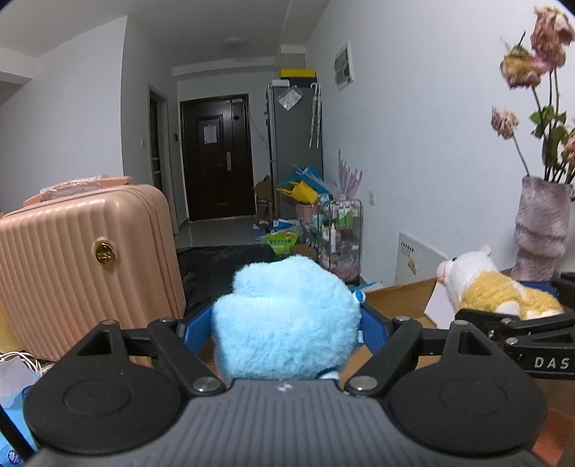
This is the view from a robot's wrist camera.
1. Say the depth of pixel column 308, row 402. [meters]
0.053 m
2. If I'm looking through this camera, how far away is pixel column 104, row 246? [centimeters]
23.3 cm
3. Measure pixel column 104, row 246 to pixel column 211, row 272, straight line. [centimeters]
88.4 cm
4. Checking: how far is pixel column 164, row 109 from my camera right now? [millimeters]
3280 mm
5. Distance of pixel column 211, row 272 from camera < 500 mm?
no
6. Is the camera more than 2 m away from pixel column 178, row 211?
yes
